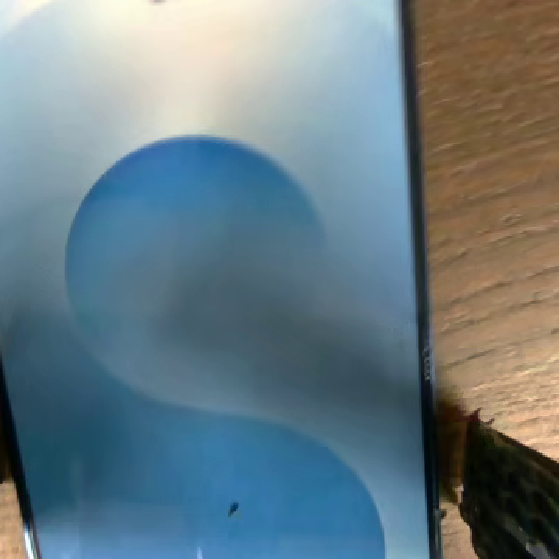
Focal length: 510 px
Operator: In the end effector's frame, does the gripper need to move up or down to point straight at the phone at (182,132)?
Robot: Move up.
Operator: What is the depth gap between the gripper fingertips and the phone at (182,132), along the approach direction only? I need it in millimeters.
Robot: That'd be 21 mm.
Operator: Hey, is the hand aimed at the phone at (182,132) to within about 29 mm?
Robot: no
